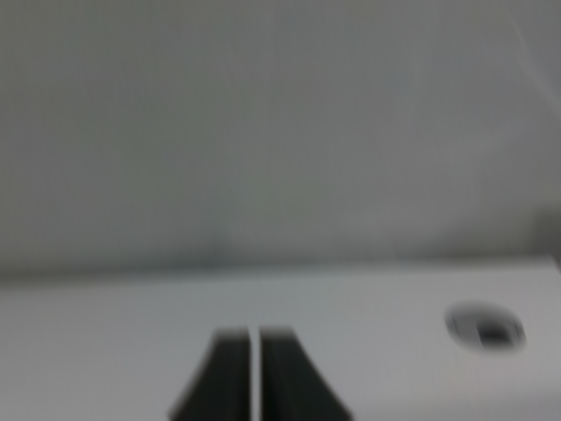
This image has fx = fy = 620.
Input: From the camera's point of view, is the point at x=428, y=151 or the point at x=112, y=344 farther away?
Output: point at x=428, y=151
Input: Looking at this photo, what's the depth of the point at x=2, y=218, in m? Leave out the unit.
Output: 0.551
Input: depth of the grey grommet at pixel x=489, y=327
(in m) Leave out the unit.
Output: 0.504
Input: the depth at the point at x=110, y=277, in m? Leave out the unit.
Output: 0.593
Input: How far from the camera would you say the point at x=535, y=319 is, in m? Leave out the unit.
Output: 0.520
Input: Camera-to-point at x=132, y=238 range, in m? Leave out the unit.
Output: 0.580
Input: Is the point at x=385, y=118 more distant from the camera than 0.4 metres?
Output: Yes.
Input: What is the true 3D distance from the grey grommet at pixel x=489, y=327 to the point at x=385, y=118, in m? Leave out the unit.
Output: 0.198
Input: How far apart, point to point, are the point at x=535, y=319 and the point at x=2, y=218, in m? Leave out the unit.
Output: 0.463
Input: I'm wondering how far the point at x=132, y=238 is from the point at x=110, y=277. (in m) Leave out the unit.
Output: 0.048
